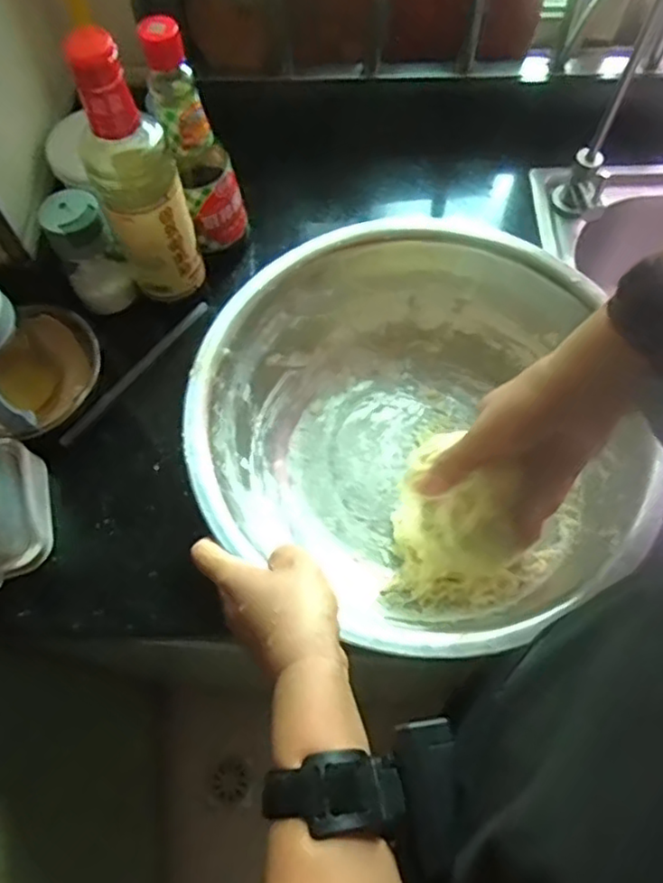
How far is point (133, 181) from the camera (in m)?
0.48
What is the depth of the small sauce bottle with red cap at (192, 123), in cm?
55.0
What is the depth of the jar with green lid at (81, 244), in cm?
57.9
